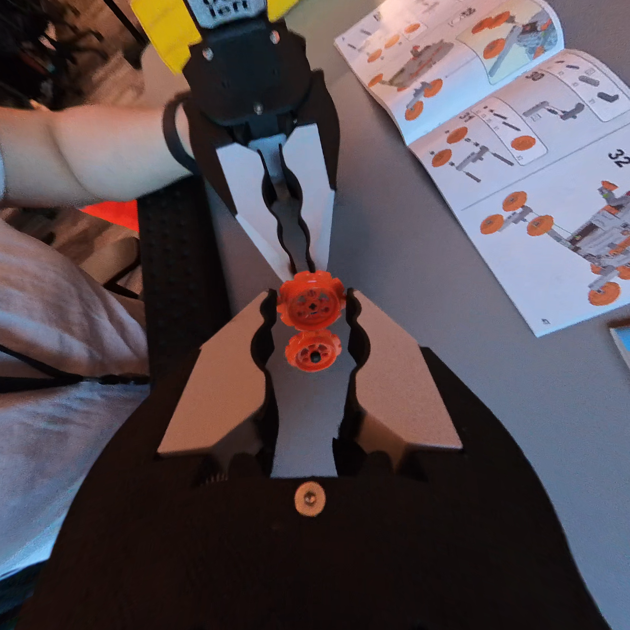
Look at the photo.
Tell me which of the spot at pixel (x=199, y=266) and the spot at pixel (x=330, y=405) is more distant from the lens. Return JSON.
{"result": "spot at pixel (x=199, y=266)"}

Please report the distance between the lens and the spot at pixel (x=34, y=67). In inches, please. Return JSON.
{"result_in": 90.9}

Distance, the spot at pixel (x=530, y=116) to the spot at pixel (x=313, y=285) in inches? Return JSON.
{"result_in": 8.3}

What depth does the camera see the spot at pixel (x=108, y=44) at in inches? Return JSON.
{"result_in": 96.5}

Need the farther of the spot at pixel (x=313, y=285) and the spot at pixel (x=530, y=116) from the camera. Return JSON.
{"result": "spot at pixel (x=530, y=116)"}

